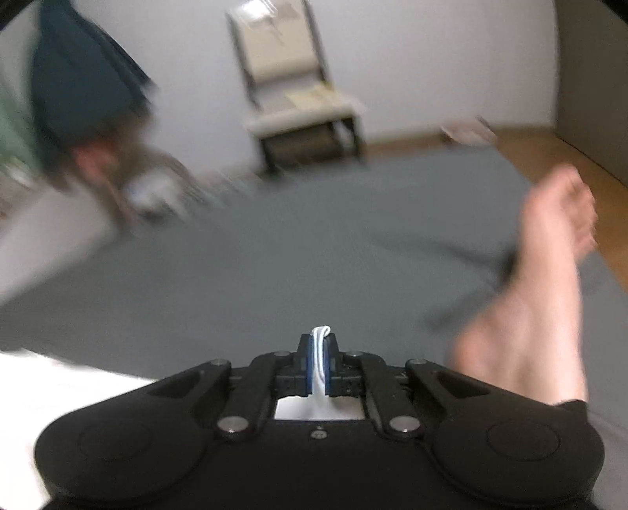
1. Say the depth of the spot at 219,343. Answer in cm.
Around 23.1 cm.
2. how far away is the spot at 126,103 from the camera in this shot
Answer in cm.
I'd estimate 90.2 cm.
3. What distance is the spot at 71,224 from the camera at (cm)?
Depth: 103.5 cm.
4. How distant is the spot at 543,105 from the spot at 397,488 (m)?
It comes to 2.582 m.
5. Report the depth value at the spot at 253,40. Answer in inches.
41.9 in.
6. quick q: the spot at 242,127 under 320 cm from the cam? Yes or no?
yes
